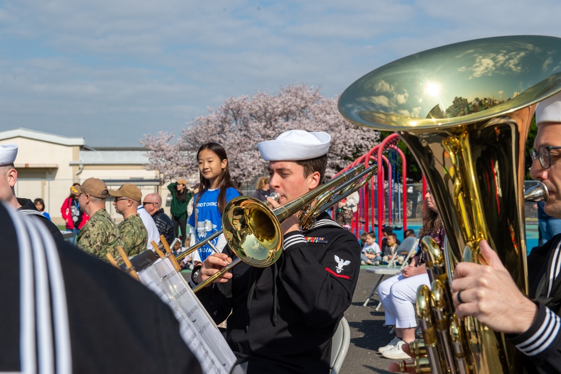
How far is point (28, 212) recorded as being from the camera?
10.1 ft

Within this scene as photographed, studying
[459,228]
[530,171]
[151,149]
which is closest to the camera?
[459,228]

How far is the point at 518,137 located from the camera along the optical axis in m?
1.48

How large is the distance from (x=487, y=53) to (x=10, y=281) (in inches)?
56.7

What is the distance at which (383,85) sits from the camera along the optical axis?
1.77 m

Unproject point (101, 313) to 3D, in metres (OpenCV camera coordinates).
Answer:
(-0.19, 0.14, 0.61)

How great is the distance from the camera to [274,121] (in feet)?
90.6

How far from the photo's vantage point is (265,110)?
2731 centimetres

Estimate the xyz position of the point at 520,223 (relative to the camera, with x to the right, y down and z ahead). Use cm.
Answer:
(63, 10, 146)

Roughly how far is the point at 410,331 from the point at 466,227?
3473 mm

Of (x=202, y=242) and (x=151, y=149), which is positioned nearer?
(x=202, y=242)

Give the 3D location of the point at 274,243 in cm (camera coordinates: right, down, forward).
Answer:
(-2, 22, 220)

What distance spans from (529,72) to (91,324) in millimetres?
1342

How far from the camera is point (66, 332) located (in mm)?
593

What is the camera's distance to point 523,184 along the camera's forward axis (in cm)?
153

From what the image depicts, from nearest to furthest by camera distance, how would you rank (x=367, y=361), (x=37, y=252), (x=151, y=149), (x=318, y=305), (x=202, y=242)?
(x=37, y=252) → (x=318, y=305) → (x=202, y=242) → (x=367, y=361) → (x=151, y=149)

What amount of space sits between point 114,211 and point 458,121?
2579 cm

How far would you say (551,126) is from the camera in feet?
5.52

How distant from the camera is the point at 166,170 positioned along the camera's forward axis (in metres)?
29.3

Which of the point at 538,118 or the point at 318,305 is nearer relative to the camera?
the point at 538,118

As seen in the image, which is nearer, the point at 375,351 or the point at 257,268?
the point at 257,268

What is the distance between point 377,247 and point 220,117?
18.2 m

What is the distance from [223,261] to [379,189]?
968 cm
